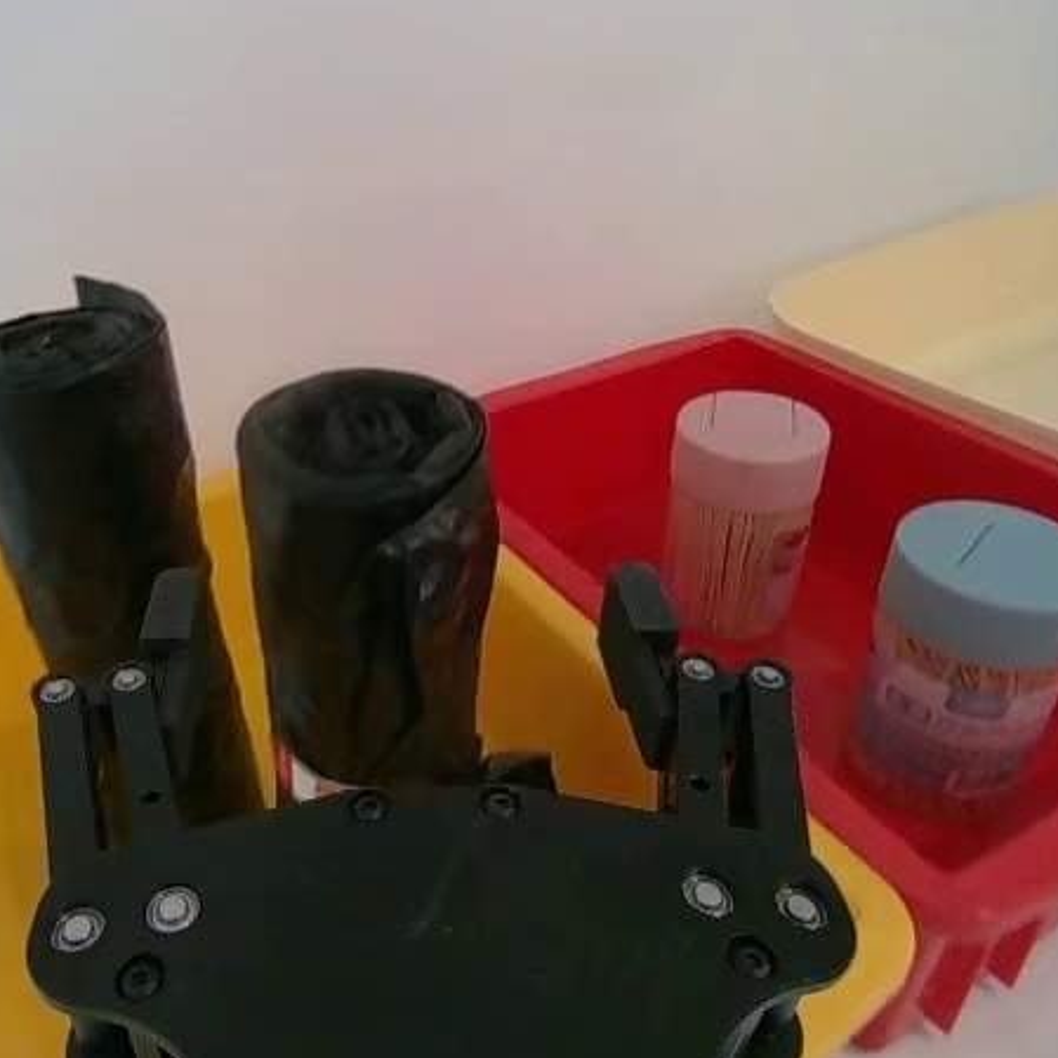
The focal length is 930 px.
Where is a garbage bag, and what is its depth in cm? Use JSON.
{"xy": [361, 493], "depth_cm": 14.0}
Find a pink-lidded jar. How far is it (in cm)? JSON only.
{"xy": [745, 507], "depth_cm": 30.6}
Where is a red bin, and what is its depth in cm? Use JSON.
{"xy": [585, 380], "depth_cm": 38.4}
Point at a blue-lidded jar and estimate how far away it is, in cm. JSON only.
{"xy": [974, 649], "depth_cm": 23.7}
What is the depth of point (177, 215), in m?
0.351
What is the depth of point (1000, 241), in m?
0.504
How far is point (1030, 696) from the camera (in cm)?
24.1
